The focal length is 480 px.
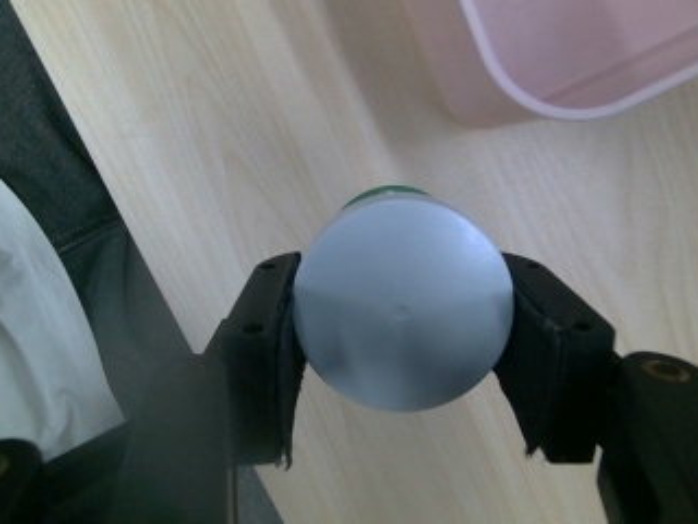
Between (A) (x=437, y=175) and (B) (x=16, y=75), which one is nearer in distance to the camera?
(A) (x=437, y=175)

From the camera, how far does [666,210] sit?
0.238 m

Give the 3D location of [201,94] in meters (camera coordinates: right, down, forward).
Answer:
(-0.076, -0.086, 0.245)

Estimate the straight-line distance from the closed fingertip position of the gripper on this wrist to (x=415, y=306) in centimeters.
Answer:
3.2

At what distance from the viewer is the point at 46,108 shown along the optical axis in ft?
1.047

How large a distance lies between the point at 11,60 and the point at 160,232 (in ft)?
0.557

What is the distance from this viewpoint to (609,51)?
0.223m

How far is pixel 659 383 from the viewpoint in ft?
0.209

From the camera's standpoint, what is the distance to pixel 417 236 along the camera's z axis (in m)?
0.081

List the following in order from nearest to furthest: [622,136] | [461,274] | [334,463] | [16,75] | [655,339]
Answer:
[461,274] < [622,136] < [655,339] < [334,463] < [16,75]

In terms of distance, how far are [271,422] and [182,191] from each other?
0.208m

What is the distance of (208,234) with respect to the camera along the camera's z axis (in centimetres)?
26.0

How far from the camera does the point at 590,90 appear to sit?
0.228 meters

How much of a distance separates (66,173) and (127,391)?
16.5cm

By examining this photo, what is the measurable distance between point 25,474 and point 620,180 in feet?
0.858

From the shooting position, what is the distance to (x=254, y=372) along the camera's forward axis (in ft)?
0.237

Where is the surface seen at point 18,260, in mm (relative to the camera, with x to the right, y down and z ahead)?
(-230, -1, 330)

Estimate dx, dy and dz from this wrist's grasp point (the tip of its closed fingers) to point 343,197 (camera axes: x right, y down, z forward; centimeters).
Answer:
(-1.2, -4.0, 13.8)

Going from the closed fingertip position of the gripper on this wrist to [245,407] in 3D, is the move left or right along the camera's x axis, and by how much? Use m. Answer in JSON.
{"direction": "left", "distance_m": 0.026}

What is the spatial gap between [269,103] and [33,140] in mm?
196

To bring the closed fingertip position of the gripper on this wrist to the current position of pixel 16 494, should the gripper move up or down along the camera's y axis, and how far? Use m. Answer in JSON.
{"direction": "down", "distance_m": 0.018}

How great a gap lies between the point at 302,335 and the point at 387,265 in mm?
20

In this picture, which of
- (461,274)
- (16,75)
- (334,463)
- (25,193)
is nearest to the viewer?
(461,274)

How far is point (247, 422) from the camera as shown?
0.075 m

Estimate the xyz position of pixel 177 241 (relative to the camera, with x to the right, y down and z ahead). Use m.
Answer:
(-0.094, -0.011, 0.263)

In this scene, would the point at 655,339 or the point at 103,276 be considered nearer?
the point at 655,339

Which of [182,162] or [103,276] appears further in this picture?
[103,276]
